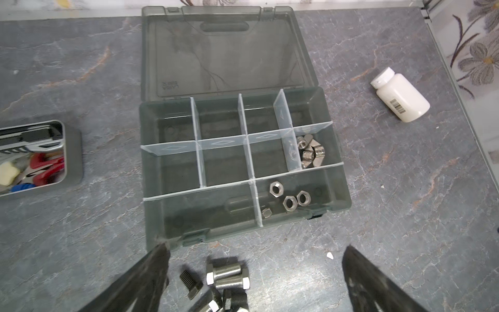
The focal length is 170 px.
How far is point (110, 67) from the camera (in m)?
0.303
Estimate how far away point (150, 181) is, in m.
0.246
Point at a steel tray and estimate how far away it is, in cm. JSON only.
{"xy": [72, 162], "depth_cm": 24.9}
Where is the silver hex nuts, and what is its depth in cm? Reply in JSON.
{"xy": [289, 199], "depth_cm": 29.9}
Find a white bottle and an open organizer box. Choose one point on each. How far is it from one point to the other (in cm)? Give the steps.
White bottle: at (402, 95), depth ~ 33.7 cm
Open organizer box: at (189, 216), depth ~ 27.4 cm
Offset across the image ~ 43.7 cm
Depth offset = 33.7 - 27.4 = 6.3 cm
Total distance = sqrt(offset across the image**2 + depth offset**2) = sqrt(43.7**2 + 6.3**2) = 44.2 cm
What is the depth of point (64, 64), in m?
0.292
